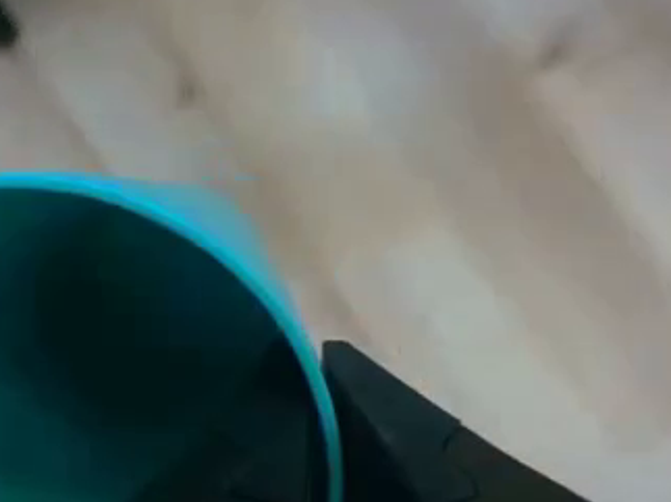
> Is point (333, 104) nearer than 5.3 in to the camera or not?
Nope.
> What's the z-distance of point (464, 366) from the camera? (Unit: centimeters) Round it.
24 cm.
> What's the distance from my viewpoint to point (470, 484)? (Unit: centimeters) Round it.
6 cm.
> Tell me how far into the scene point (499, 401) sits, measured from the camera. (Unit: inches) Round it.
10 in.
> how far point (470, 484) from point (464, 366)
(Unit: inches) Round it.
7 in.
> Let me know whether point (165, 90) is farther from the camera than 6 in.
Yep.
